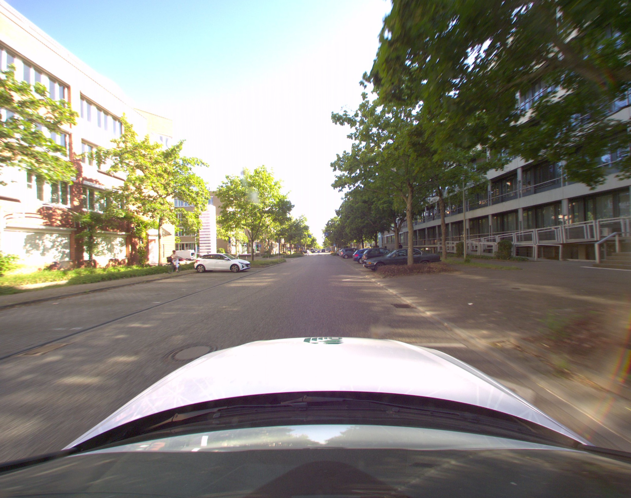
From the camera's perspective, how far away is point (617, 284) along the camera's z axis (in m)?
6.79

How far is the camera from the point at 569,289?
6.53 meters

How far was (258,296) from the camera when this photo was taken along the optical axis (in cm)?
793

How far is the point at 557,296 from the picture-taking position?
5906mm

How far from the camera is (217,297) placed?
819cm

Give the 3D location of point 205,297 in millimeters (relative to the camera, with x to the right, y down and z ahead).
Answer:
(-3956, 1722, 8149)

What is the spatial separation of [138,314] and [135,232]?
19314mm

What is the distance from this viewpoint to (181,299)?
8191 millimetres

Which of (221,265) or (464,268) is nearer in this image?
(464,268)

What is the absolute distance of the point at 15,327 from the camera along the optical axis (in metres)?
5.16

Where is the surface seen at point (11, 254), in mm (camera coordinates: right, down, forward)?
(-16494, 367, 12604)

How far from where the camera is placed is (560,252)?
597 inches

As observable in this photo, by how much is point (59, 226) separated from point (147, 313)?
16329 mm

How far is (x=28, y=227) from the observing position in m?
14.0

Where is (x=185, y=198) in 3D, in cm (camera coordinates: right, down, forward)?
(-1181, -427, 2081)

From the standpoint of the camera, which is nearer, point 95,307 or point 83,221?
point 95,307

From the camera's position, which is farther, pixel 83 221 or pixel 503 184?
pixel 503 184

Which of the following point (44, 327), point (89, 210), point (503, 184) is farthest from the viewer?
point (503, 184)

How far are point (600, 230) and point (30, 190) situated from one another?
36.3 metres

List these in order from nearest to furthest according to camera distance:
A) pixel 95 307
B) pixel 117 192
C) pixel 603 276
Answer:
pixel 95 307
pixel 603 276
pixel 117 192

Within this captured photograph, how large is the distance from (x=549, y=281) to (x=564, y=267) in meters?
4.92

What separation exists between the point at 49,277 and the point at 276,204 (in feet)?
53.8

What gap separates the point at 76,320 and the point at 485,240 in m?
27.7
